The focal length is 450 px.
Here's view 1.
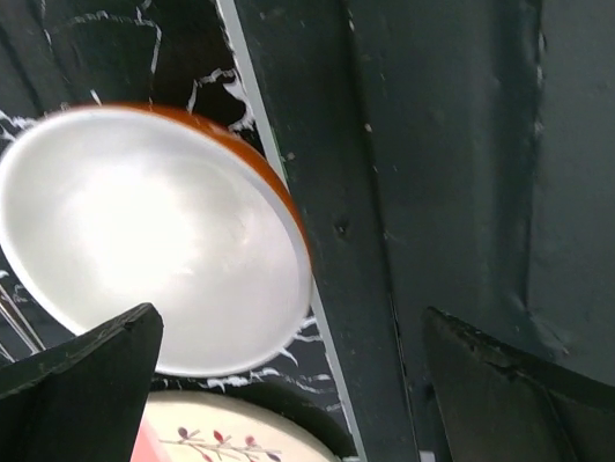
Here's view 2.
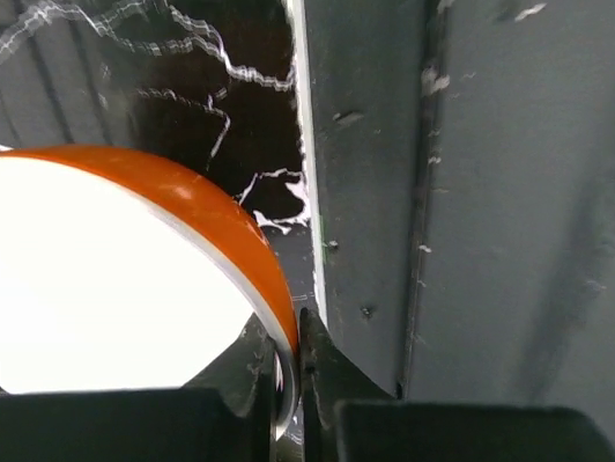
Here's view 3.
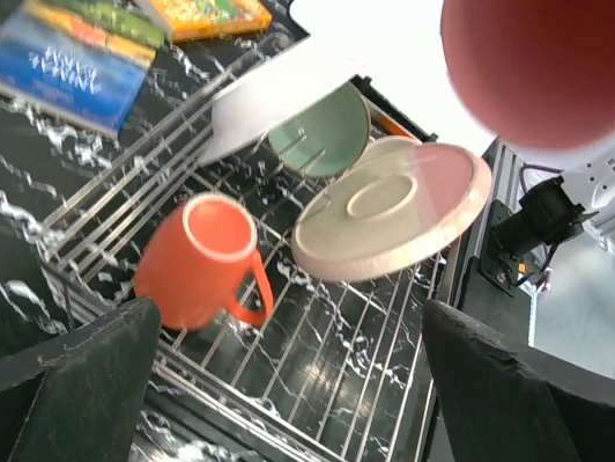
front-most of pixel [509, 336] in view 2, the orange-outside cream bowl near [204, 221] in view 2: the orange-outside cream bowl near [204, 221] in view 2
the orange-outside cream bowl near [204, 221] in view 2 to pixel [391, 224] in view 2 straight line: 92 mm
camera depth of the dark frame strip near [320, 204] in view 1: 205 mm
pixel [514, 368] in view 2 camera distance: 199 mm
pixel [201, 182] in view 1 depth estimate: 177 mm
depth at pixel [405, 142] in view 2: 156 mm
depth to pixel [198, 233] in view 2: 99 mm
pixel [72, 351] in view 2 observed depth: 149 mm
